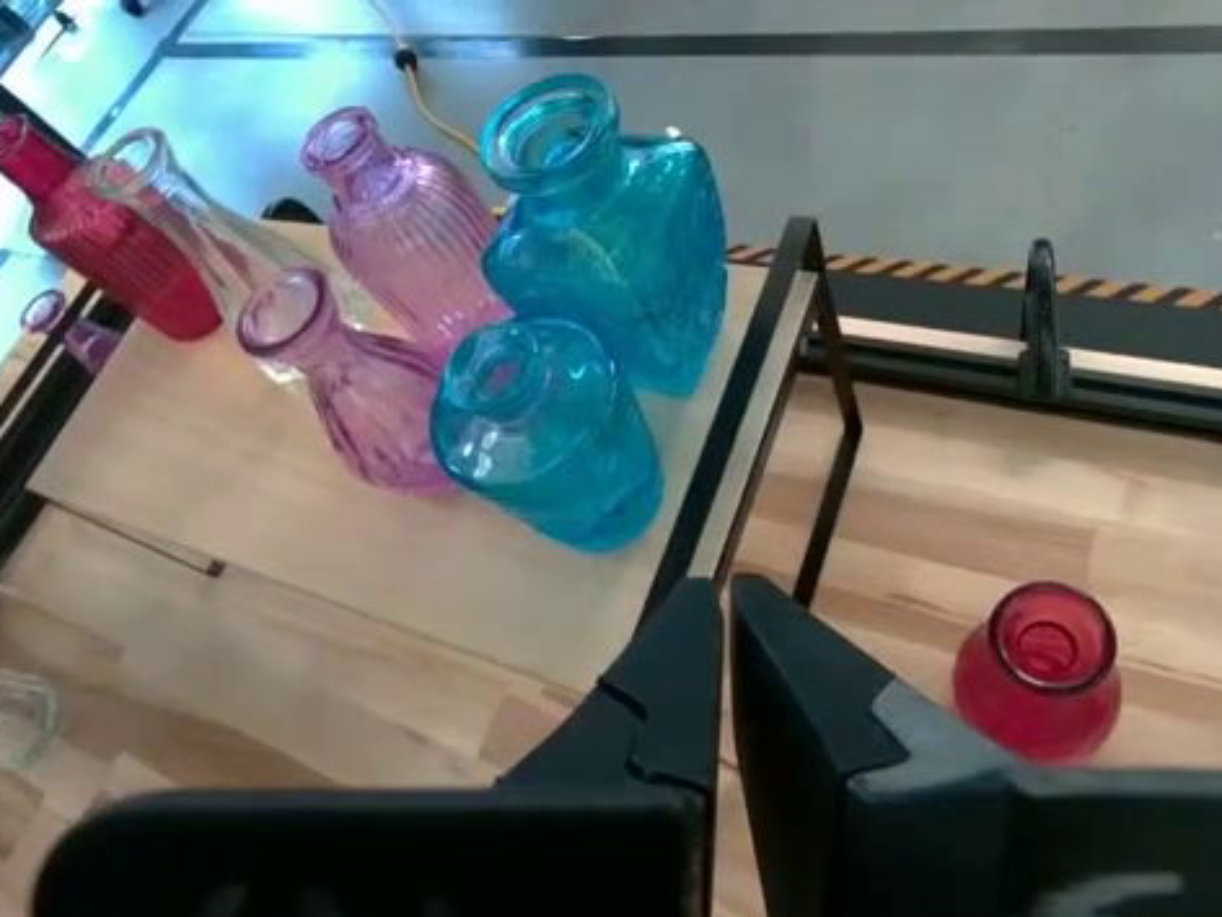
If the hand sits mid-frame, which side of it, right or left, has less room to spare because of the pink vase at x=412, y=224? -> Left.
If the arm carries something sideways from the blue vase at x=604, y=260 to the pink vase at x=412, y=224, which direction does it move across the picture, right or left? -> Left.
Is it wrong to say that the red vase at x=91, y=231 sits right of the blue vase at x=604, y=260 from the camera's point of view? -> Yes.
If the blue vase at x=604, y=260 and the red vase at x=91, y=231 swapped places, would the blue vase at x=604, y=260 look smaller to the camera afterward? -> Yes.
